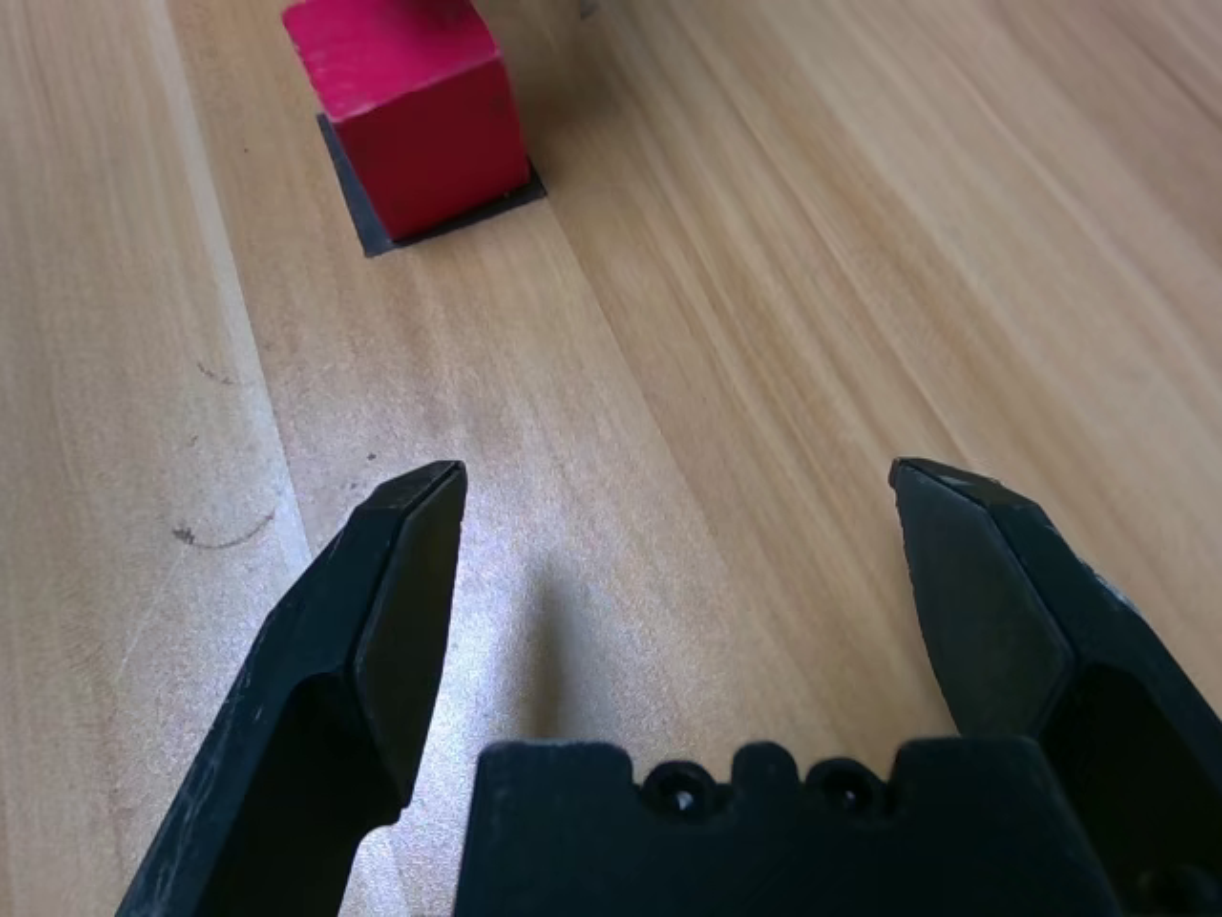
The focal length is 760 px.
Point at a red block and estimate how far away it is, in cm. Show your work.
Pixel: (409, 77)
Endpoints: (334, 129), (499, 54)
Span in pixels = √((499 − 334)² + (129 − 54)²) = 181 px
Actual span ≈ 3.8 cm
Distance from the camera = focal length × actual span ÷ span in pixels = 760 × 3.8 ÷ 181 = 16.0 cm
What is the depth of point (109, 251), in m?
0.192
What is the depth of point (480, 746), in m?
0.143
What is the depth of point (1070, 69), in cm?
20.2
